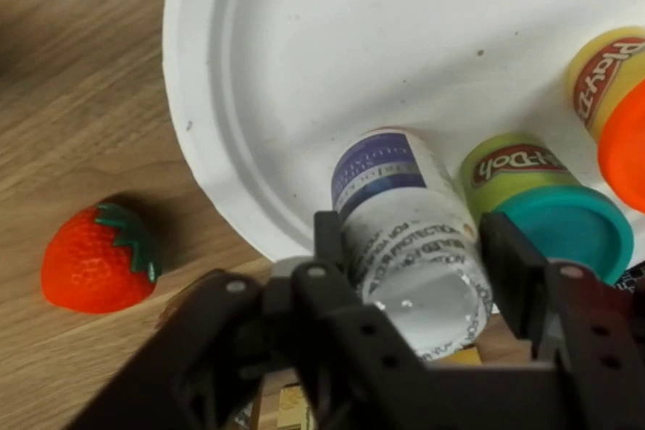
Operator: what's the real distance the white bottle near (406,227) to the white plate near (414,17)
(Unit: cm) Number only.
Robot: 8
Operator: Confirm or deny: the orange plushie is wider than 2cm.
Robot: yes
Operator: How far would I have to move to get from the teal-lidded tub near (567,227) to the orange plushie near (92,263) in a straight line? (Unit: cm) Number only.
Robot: 17
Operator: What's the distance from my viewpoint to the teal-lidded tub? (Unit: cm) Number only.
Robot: 17
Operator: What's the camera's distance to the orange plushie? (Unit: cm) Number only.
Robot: 21
